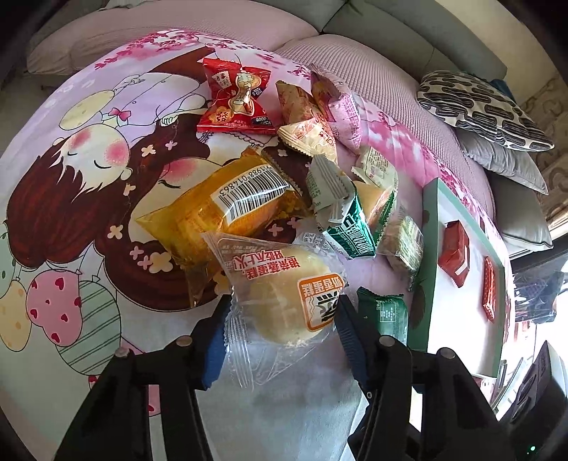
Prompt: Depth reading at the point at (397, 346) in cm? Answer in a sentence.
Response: The point at (397, 346) lies at roughly 7.1 centimeters from the camera.

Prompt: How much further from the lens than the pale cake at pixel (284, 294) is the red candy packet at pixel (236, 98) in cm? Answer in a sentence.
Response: The distance from the camera to the red candy packet at pixel (236, 98) minus the distance to the pale cake at pixel (284, 294) comes out to 5.2 centimeters.

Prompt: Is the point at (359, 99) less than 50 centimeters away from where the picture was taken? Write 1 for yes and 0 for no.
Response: 1

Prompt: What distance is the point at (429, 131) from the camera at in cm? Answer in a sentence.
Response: Along the camera's viewing axis, the point at (429, 131) is 35.0 centimeters out.

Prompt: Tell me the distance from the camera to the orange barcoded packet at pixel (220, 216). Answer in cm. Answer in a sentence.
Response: The image puts the orange barcoded packet at pixel (220, 216) at a depth of 10.8 centimeters.

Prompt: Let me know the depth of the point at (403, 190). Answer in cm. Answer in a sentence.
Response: The point at (403, 190) appears at a camera distance of 23.6 centimeters.

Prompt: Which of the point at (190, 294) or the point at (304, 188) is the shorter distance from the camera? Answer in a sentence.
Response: When the point at (190, 294) and the point at (304, 188) are compared by distance to the camera, the closer is the point at (190, 294).

